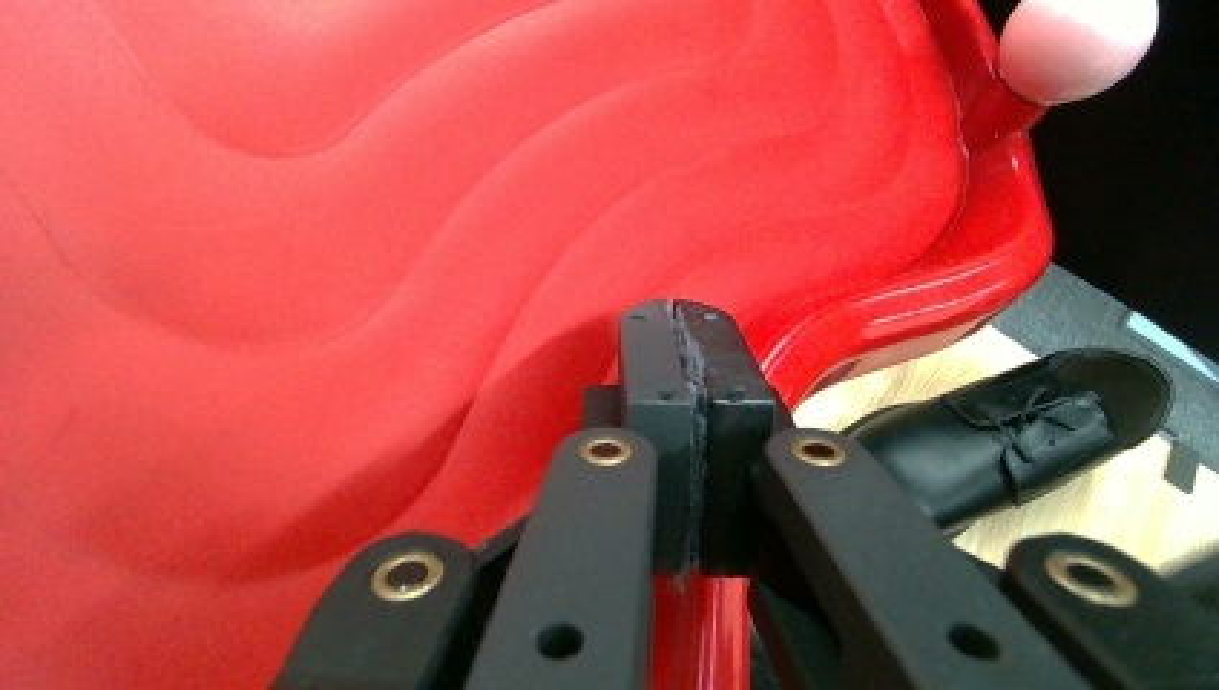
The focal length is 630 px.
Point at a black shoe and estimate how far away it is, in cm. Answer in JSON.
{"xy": [984, 447], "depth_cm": 41.4}
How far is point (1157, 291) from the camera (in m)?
1.288
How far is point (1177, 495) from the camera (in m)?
0.504
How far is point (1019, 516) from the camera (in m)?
0.470
